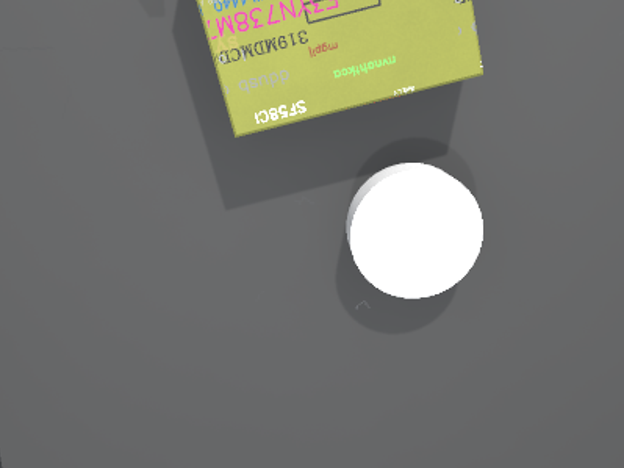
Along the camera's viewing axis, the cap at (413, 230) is 20 cm out.
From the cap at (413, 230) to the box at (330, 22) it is 7 cm.
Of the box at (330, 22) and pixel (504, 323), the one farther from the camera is pixel (504, 323).
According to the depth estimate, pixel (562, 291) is 23 cm from the camera.
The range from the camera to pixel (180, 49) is 20 cm.
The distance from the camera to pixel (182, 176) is 21 cm.
